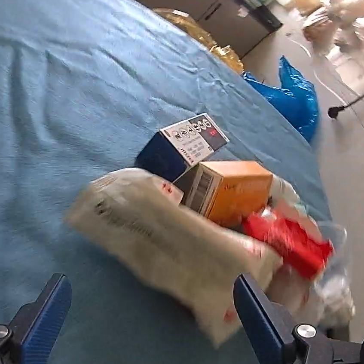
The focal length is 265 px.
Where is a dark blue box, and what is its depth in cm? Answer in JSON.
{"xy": [181, 145], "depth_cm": 18.0}
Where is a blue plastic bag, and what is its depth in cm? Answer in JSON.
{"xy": [292, 93], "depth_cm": 71.3}
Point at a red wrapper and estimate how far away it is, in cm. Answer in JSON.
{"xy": [288, 242], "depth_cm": 17.2}
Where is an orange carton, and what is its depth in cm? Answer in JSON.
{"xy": [230, 190], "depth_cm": 18.3}
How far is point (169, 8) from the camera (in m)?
1.085
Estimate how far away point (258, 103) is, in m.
0.434
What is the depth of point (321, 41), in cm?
74.6
